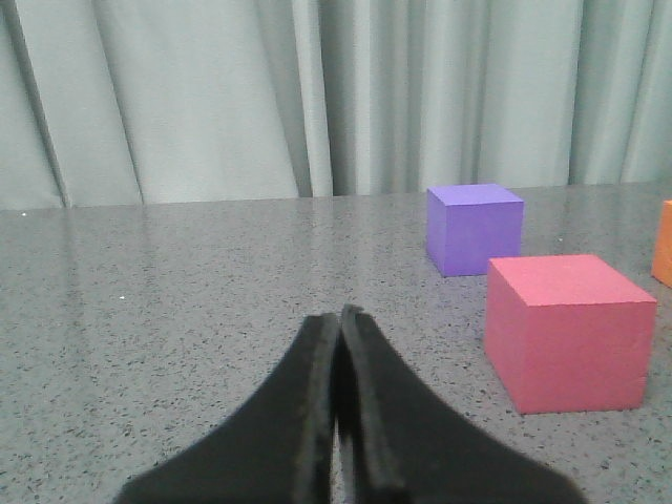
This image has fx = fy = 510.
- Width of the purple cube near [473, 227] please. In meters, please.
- ~0.078 m
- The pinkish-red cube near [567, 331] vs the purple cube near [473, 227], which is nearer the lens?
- the pinkish-red cube
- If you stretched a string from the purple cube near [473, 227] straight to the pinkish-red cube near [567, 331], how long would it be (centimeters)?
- ~16.6 cm
